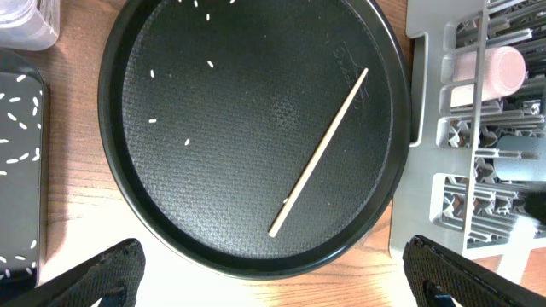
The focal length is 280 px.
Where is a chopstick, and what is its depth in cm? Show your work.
Position in the image: (287, 207)
Endpoints: (270, 235), (366, 68)
Span in the image = sqrt((366 - 270)^2 + (235 - 68)^2) = 193 px
Real span ≈ 24.2 cm
Depth = focal length * real span / span in the image = 280 * 24.2 / 193 = 35.1 cm
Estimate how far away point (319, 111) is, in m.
0.333
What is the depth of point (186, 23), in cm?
26.6
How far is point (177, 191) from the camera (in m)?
0.270
